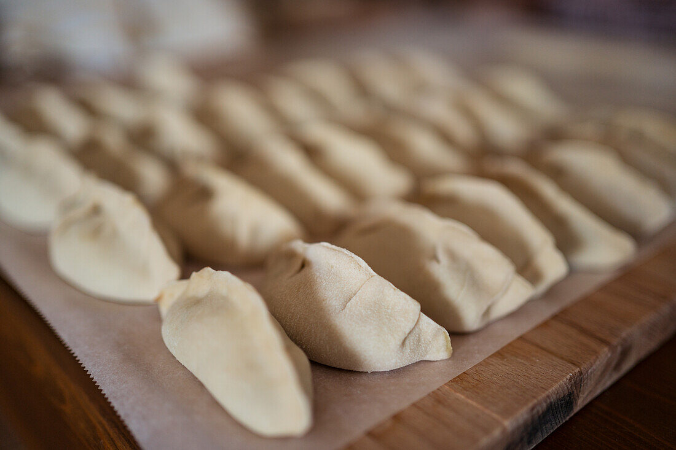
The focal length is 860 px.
What's the distance to the uncooked dumpling seen at (437, 264) from the camera position? Round it.
Answer:
33 cm
